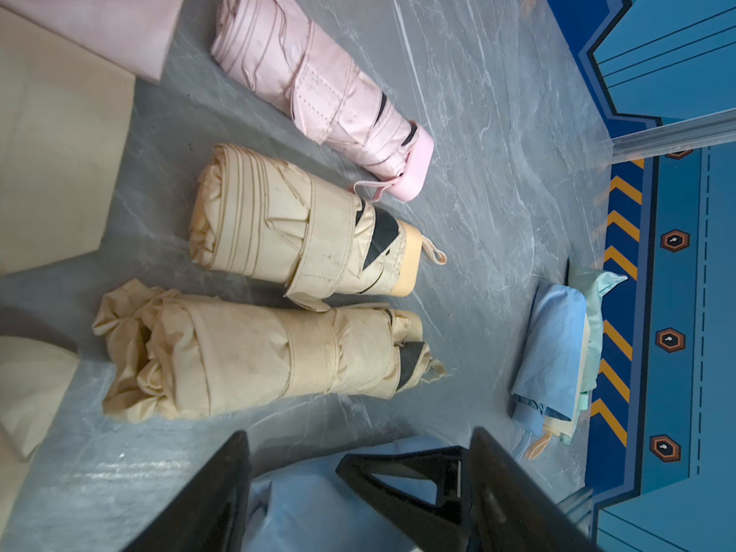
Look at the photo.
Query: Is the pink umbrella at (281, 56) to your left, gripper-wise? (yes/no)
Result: Yes
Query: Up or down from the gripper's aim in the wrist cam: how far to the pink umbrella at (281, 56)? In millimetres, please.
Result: 108 mm up
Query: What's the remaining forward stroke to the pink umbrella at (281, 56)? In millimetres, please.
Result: 118 mm
